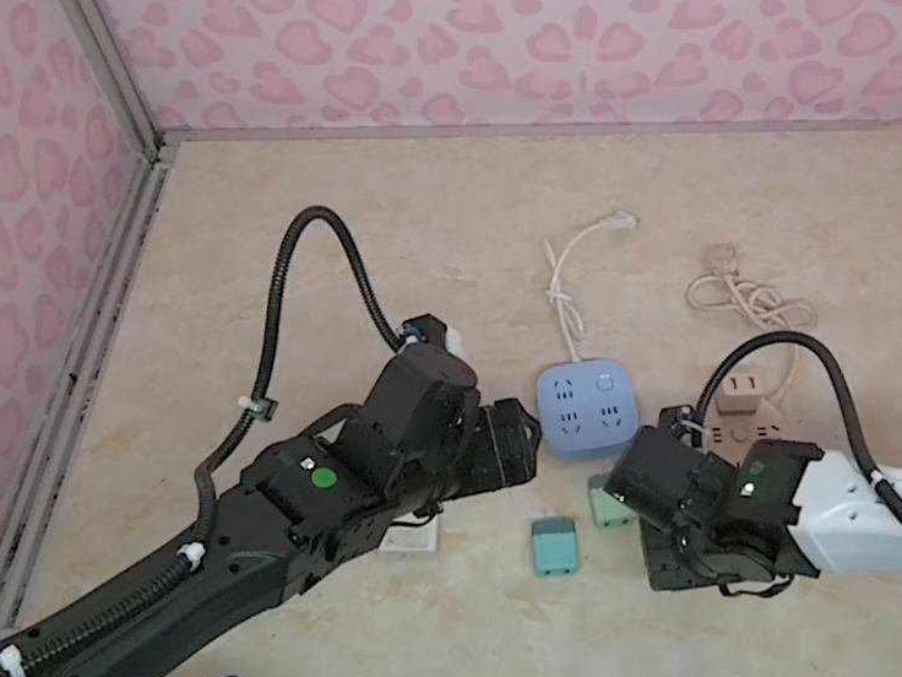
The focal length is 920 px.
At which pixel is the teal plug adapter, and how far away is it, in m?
(557, 545), 0.862 m
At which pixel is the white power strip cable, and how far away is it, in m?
(619, 221), 1.112 m
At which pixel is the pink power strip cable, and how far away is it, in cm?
(716, 274), 105.6 cm
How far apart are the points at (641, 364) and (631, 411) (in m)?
0.08
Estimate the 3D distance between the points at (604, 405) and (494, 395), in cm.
12.2
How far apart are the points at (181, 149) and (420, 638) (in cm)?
72.0
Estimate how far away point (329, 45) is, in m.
1.16
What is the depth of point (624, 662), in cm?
81.3
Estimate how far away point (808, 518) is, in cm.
57.1
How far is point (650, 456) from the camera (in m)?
0.67
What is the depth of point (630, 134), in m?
1.23
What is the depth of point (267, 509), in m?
0.55
